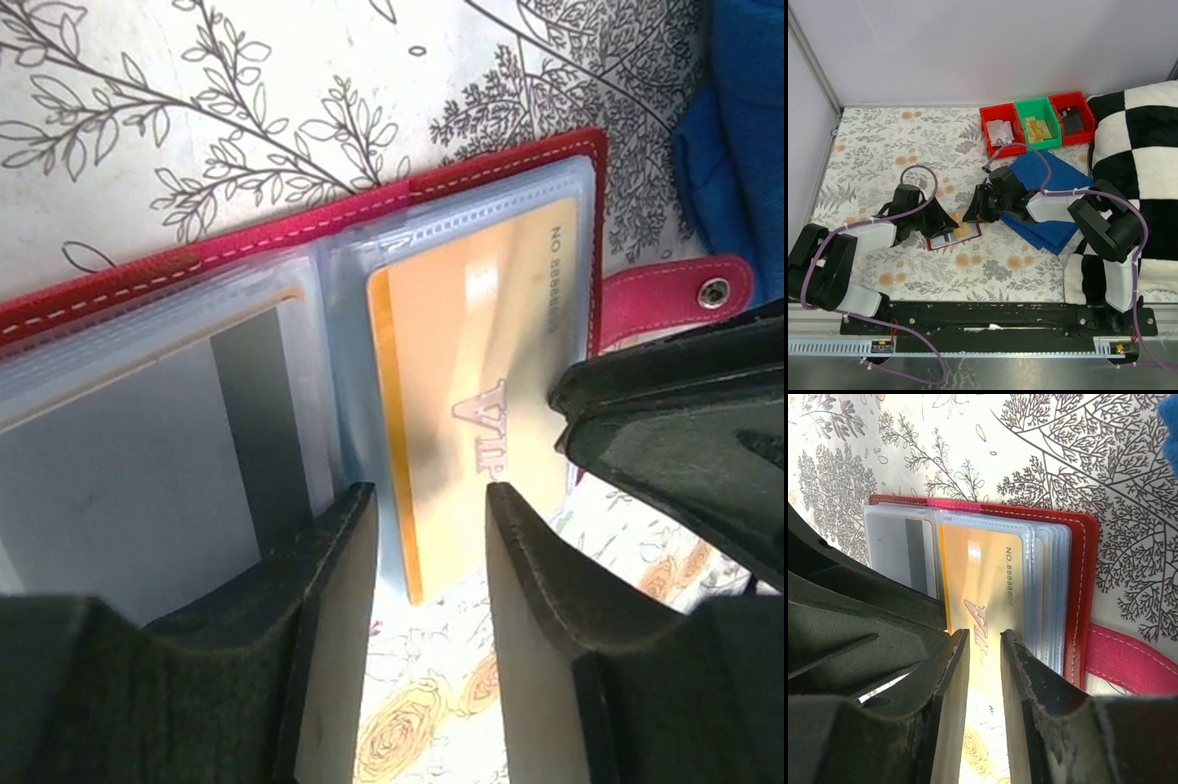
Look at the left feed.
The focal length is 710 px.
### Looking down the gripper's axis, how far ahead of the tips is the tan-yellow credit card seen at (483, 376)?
0.018 m

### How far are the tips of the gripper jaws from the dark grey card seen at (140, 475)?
0.063 m

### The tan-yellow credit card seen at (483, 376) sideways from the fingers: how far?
Right: 0.011 m

